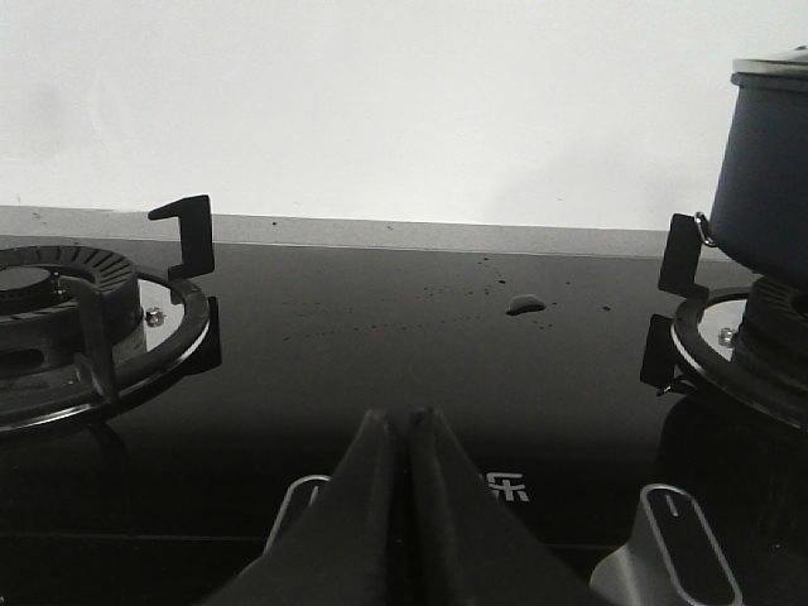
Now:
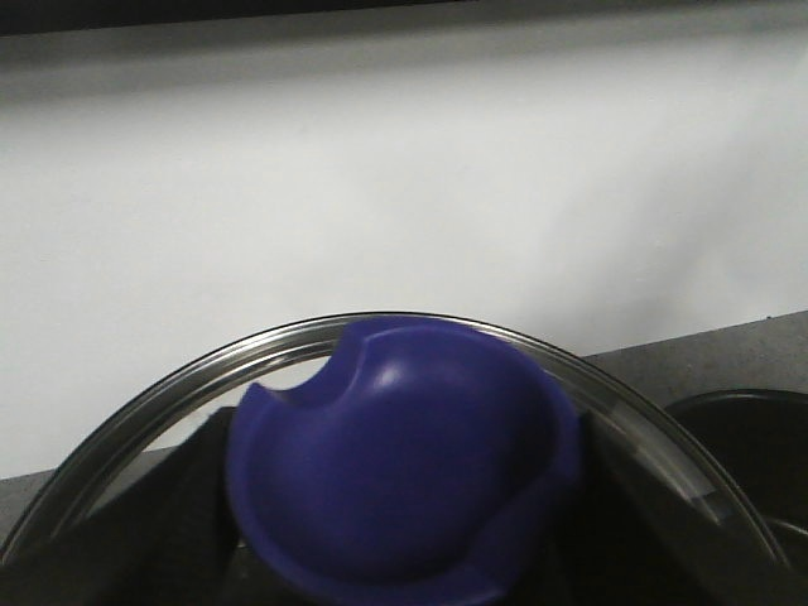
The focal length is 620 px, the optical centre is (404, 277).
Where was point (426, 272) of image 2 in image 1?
[580, 96]
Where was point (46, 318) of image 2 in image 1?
[290, 70]
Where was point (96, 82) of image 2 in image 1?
out of view
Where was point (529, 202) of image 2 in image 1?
[679, 43]
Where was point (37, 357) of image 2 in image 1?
[275, 106]
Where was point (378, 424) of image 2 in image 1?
out of view
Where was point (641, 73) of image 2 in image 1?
out of view
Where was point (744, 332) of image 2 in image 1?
out of view
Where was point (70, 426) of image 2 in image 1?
[279, 179]
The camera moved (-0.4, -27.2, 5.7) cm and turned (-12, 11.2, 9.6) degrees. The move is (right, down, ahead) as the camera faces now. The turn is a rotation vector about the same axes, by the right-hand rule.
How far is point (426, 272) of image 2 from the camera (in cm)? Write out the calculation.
Same point in image 1: (580, 96)
Lens distortion: small
Corrected for the turn = (580, 96) rotated by (12, -11.2, -9.6) degrees = (419, -67)
Disparity in y = -67 − 272 = -339 px
Pixels from centre = -67 − 277 = -344 px
Depth = (focal length × move down − pixels from centre × move ahead) ÷ disparity = (620 × (-27.2) − (-344) × 5.7) ÷ (-339) = (-16864 − (-1960.8)) ÷ (-339) = -14903.2 ÷ (-339) = 44.0 cm
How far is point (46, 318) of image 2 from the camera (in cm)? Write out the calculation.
Same point in image 1: (290, 70)
Lens distortion: small
Corrected for the turn = (290, 70) rotated by (12, -11.2, -9.6) degrees = (88, -70)
Disparity in y = -70 − 318 = -388 px
Pixels from centre = -70 − 277 = -347 px
Depth = (focal length × move down − pixels from centre × move ahead) ÷ disparity = (620 × (-27.2) − (-347) × 5.7) ÷ (-388) = (-16864 − (-1977.9)) ÷ (-388) = -14886.1 ÷ (-388) = 38.4 cm
